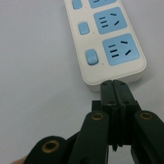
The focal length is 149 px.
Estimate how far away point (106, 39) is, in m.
0.171
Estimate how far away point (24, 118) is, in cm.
18.1
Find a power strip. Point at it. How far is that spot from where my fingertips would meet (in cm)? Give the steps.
Where the fingertips would meet: at (113, 91), depth ≈ 11.4 cm
Power strip: at (106, 41), depth ≈ 17.0 cm
Ahead = object depth - fingertip depth = 17.0 - 11.4 = 5.6 cm
Right of the fingertips ≈ -0.3 cm
Down from the fingertips ≈ -5.4 cm
Total distance = √(ahead² + right² + down²) = √(5.6² + (-0.3)² + (-5.4)²) = 7.8 cm
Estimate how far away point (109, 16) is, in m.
0.181
